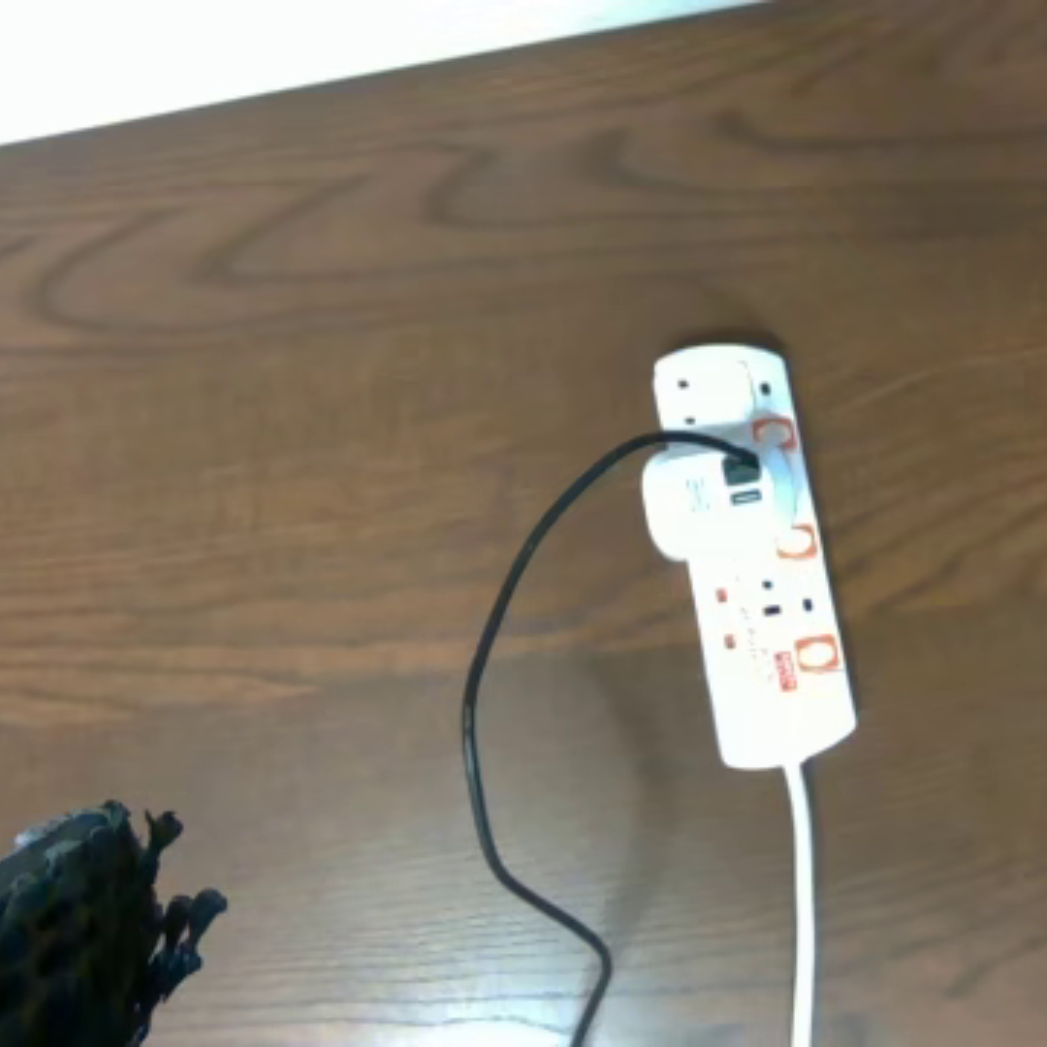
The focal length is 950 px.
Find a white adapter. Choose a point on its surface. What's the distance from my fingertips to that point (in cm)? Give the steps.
Where the fingertips would meet: at (594, 865), depth: about 9.5 cm
White adapter: at (731, 513), depth: about 42.8 cm
Forward = object depth - fingertip depth = 42.8 - 9.5 = 33.3 cm
Right of the fingertips: about 6.1 cm
Down from the fingertips: about -3.7 cm
Distance = sqrt(forward^2 + right^2 + down^2) = sqrt(33.3^2 + 6.1^2 + (-3.7)^2) = 34.1 cm
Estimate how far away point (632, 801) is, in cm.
46.9
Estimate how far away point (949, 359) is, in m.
0.492
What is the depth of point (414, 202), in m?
0.538
